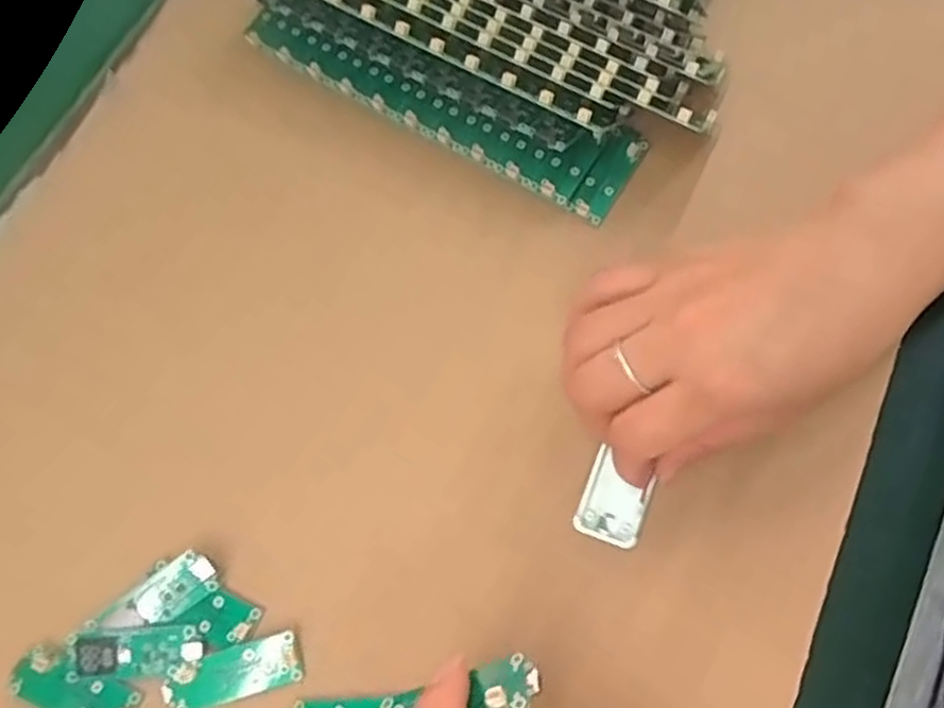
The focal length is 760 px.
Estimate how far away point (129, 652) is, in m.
0.288
